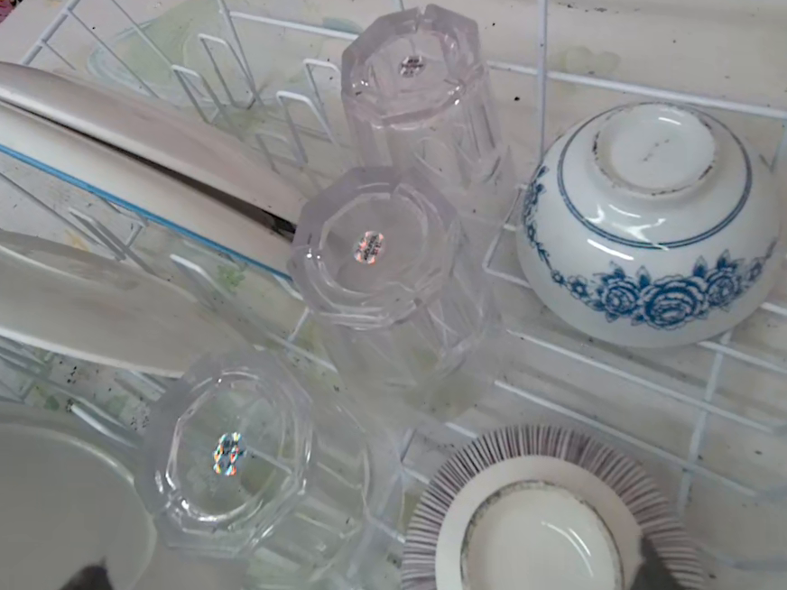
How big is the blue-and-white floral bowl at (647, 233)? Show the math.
True span ≈ 10.0 cm
Edge pixels: (648, 102), (648, 349)
Span in the image = 349 - 102 = 247 px
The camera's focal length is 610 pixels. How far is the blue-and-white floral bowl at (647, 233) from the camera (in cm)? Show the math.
Distance = focal length · true span / span in the image = 610 · 10.0 / 247 = 24.7 cm
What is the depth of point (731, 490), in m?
0.26
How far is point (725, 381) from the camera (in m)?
0.28
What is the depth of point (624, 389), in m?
0.29
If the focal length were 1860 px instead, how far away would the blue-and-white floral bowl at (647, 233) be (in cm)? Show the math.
Distance = focal length · true span / span in the image = 1860 · 10.0 / 247 = 75.3 cm
